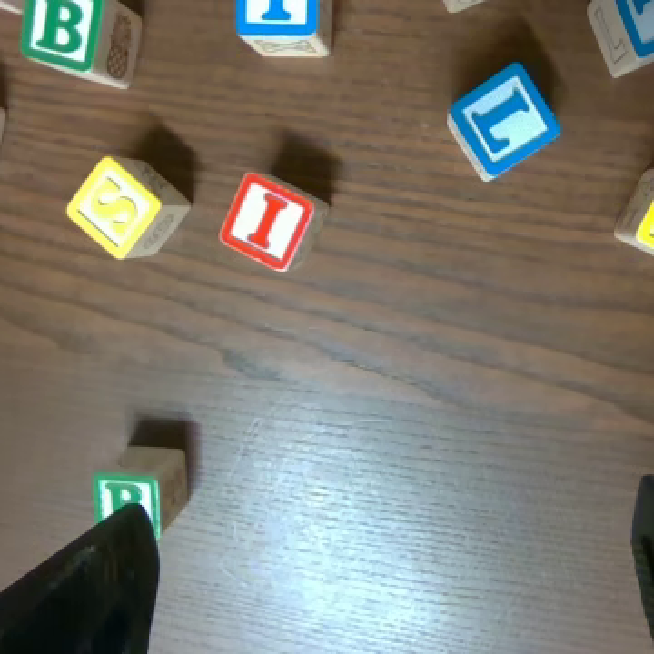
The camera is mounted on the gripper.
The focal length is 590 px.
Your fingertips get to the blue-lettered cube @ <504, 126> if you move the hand 4.5 centimetres to the right, 4.8 centimetres up and 15.0 centimetres forward.
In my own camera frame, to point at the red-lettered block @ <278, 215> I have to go up.
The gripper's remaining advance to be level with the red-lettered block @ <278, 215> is 15.0 centimetres.
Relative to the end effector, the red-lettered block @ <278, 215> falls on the left.
